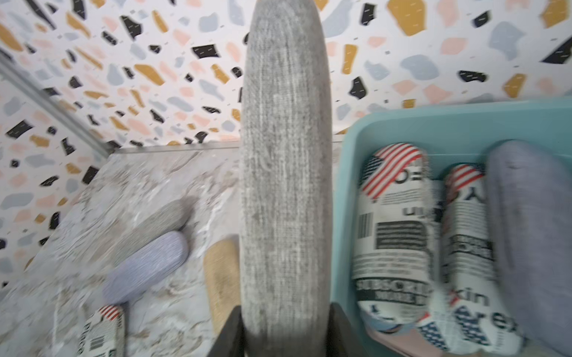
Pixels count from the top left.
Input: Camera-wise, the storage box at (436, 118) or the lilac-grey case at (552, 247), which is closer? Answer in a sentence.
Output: Of the storage box at (436, 118) and the lilac-grey case at (552, 247), the lower depth value goes to the lilac-grey case.
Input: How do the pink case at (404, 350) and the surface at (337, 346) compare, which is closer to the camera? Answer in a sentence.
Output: For the pink case at (404, 350) versus the surface at (337, 346), closer to the camera is the surface at (337, 346).
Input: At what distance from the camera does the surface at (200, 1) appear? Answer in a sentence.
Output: In camera coordinates, the surface at (200, 1) has a depth of 395 mm.
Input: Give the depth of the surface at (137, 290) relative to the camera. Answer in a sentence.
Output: The camera is separated from the surface at (137, 290) by 426 mm.
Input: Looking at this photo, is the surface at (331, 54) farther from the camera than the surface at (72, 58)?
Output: no
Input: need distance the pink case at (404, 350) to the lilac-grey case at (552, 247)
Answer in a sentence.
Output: The vector from the pink case at (404, 350) to the lilac-grey case at (552, 247) has a length of 143 mm.
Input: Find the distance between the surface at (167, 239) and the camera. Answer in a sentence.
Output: The camera sees the surface at (167, 239) at a depth of 448 mm.
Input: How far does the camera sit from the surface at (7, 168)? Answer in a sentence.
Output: The picture puts the surface at (7, 168) at a depth of 609 mm.
